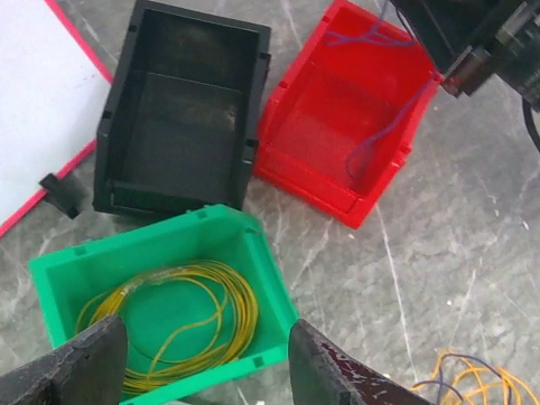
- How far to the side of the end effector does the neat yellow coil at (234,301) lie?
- Right 12 millimetres
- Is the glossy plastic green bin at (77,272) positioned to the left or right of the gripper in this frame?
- Left
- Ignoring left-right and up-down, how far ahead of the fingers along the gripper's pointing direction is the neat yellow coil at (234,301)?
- 151 millimetres
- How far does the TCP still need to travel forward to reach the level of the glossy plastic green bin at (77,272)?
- 135 millimetres
